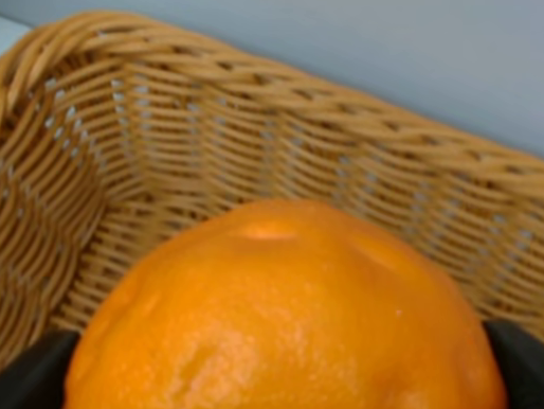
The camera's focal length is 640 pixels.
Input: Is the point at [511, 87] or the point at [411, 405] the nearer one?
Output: The point at [411, 405]
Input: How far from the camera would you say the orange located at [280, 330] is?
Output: 0.091 meters
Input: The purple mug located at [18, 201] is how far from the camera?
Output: I can't find the purple mug in this picture.
